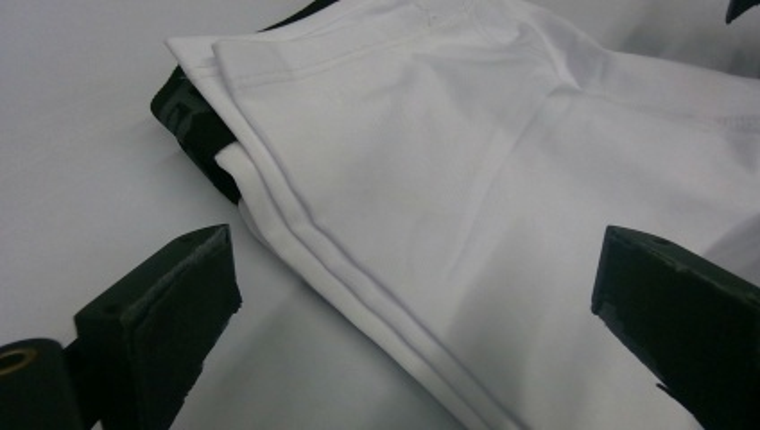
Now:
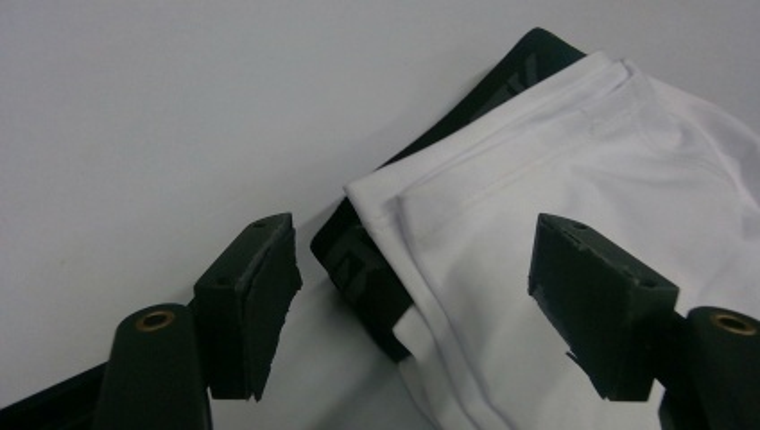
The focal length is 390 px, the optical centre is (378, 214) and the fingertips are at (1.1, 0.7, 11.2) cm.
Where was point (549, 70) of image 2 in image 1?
out of view
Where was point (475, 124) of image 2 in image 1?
[317, 15]
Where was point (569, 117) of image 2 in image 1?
[406, 10]
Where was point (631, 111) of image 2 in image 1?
[467, 9]
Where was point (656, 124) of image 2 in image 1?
[492, 22]
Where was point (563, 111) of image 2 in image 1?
[400, 6]
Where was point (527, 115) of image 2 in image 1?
[366, 7]
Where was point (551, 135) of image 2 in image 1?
[390, 26]
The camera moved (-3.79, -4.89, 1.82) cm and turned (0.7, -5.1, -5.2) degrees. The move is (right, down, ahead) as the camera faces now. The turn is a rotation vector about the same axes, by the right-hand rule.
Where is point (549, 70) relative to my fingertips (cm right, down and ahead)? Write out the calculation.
Match in image 1: out of view, so can't triangulate
Estimated depth ≈ 17.0 cm
Right of the camera = (x - centre x) × depth / focal length = (549 - 378) × 17.0 / 390 = 7.5 cm
Down from the camera = (y - centre y) × depth / focal length = (70 - 214) × 17.0 / 390 = -6.3 cm
Offset = (right, down, depth) - fingertips = (7.5, -6.3, 17.0) - (1.1, 0.7, 11.2) = (6.4, -7.0, 5.8) cm
Would the fingertips close on that exact spot? no
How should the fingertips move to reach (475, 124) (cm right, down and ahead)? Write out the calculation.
Match in image 1: (317, 15)
Lens distortion: small
Without the rotation = (317, 15) rotated by (-0.7, 5.1, 5.2) degrees = (370, 19)
Shift in x = 370 - 475 = -105 px
Pixels from centre = 370 - 378 = -8 px
Depth = (focal length × move right - pixels from centre × move ahead) / shift = (390 × (-3.79) - (-8) × 1.82) / (-105) = (-1478.1 - (-14.56)) / (-105) = -1463.54 / (-105) = 13.9 cm
Right of the camera = (x - centre x) × depth / focal length = (475 - 378) × 13.9 / 390 = 3.5 cm
Down from the camera = (y - centre y) × depth / focal length = (124 - 214) × 13.9 / 390 = -3.2 cm
Offset = (right, down, depth) - fingertips = (3.5, -3.2, 13.9) - (1.1, 0.7, 11.2) = (2.4, -3.9, 2.7) cm
Would the fingertips close on that exact spot? no
